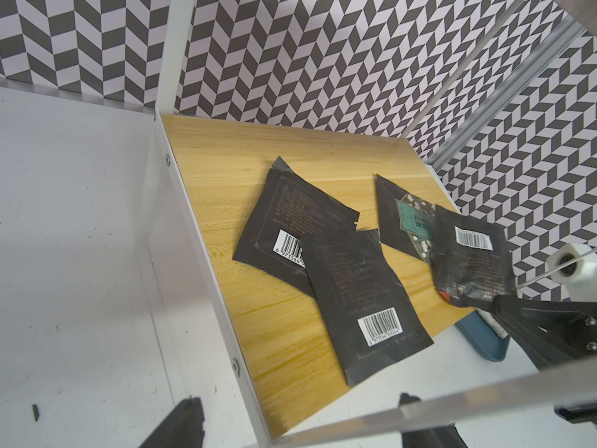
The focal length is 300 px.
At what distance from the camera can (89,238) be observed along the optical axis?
0.295 metres

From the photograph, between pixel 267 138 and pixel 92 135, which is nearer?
pixel 267 138

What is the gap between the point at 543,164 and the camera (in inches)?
27.28

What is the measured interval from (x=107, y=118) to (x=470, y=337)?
0.621 meters

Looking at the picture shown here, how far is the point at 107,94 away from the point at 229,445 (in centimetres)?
44.4

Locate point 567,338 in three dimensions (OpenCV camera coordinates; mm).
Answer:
(198, 80, 230)

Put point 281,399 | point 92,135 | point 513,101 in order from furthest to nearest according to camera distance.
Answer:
point 513,101 → point 92,135 → point 281,399

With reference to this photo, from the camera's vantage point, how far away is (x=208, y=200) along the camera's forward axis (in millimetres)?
184

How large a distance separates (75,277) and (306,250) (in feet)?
0.769

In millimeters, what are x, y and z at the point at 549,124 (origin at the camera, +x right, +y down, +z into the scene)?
(540, -202, 683)

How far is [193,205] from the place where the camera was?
7.01 inches

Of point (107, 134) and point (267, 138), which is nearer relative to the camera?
point (267, 138)

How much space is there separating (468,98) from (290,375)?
29.70 inches

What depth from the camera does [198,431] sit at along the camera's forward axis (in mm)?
87

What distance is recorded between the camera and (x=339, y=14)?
1.470 ft

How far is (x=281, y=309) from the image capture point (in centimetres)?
17.1

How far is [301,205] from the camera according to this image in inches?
8.70

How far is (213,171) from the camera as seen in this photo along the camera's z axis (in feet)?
0.650

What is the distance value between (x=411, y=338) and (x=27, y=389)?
292 mm

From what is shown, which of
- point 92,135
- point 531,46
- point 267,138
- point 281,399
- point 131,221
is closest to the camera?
point 281,399

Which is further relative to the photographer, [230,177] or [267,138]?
[267,138]

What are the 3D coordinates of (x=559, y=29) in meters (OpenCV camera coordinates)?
(0.512, -0.361, 0.628)

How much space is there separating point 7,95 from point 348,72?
48.7cm
